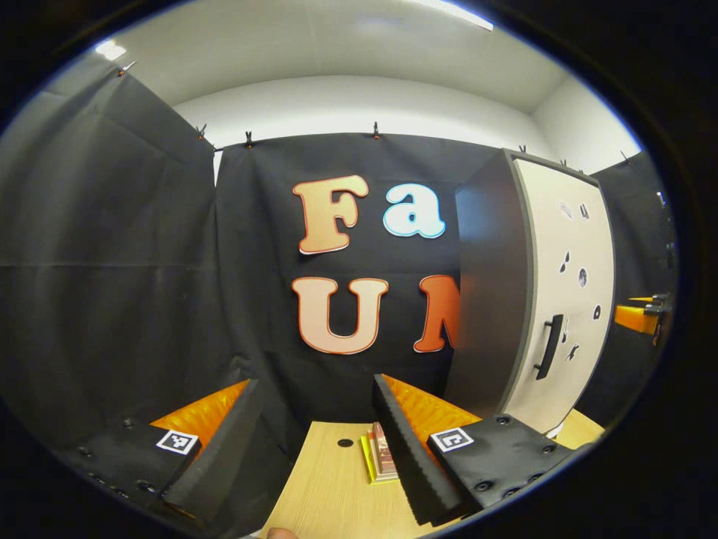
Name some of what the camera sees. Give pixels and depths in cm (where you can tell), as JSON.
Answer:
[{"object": "cabinet", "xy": [495, 292], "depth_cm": 50.7}, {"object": "wooden table", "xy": [322, 486]}]

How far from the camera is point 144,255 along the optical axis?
0.43m

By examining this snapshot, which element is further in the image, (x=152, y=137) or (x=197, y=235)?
(x=197, y=235)

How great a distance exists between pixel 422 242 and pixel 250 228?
2.195 feet

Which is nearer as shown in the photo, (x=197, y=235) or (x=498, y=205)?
(x=498, y=205)

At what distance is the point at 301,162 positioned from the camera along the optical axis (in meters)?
0.91

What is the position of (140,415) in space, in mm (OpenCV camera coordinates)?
(-492, 406, 278)

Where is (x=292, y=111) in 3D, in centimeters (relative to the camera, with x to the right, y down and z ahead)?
(-33.3, -106.5, 107.9)

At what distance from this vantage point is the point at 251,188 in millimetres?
890

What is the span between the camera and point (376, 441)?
604mm

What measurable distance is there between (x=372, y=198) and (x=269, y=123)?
85.2 centimetres

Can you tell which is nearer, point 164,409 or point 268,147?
point 164,409

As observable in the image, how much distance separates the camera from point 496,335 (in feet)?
1.57

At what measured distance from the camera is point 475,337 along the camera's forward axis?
58.8 cm

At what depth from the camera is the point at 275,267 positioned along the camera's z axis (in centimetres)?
86.7

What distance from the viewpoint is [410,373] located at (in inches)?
31.68

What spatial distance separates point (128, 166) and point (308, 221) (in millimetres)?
662

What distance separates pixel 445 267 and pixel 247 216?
0.80m
